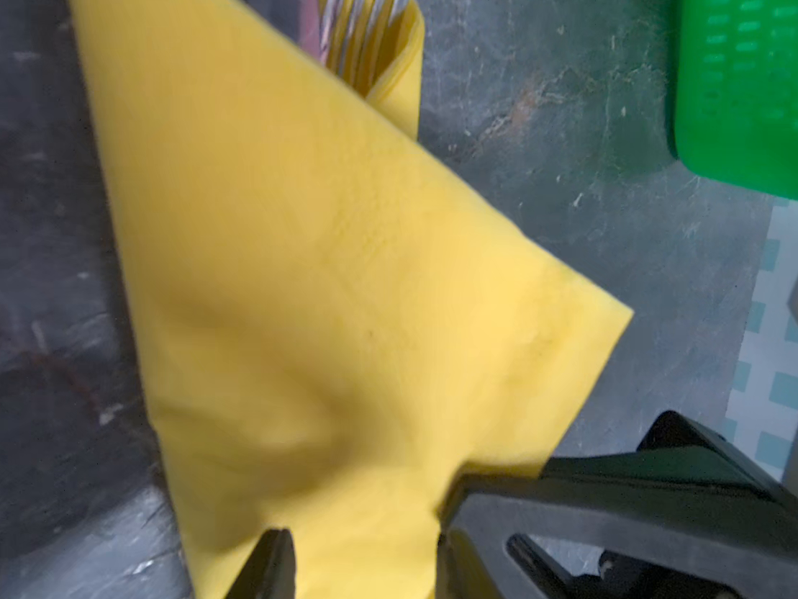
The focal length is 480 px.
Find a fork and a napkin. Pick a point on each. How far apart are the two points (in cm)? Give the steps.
Fork: at (350, 53), depth ≈ 11.4 cm
Napkin: at (370, 347), depth ≈ 10.1 cm
Offset in the image plane ≈ 6.3 cm
Depth offset = 11.4 - 10.1 = 1.3 cm
Straight-line distance = √(offset in the image plane² + depth offset²) = √(6.3² + 1.3²) = 6.4 cm
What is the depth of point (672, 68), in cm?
23.4
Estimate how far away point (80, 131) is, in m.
0.083
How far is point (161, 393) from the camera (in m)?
0.096
